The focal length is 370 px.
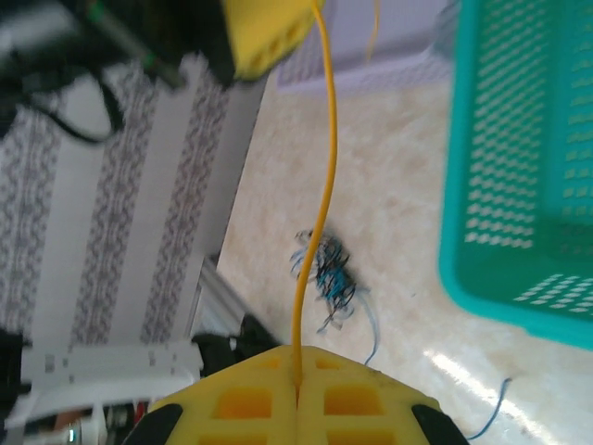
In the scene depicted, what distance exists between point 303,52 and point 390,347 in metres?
0.41

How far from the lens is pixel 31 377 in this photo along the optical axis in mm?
342

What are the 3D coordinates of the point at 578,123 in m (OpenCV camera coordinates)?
(0.230, -0.084, 0.293)

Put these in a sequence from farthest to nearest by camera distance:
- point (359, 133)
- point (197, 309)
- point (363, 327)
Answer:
1. point (197, 309)
2. point (359, 133)
3. point (363, 327)

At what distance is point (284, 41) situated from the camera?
0.636 ft

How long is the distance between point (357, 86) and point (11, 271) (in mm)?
629

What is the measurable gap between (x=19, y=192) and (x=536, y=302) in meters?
0.70

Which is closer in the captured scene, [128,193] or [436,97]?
[436,97]

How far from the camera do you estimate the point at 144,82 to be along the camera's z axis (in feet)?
2.05

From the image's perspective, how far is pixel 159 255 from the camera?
75.2 cm

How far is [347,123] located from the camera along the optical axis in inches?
19.94

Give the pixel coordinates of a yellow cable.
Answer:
[333,167]

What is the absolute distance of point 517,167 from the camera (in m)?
0.29

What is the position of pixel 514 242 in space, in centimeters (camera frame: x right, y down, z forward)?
(17.6, 1.3, 29.2)

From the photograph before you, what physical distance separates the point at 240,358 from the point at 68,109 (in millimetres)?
476

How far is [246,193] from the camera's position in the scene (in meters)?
0.70

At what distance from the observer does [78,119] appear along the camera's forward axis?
0.59 metres

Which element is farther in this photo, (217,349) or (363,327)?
(217,349)
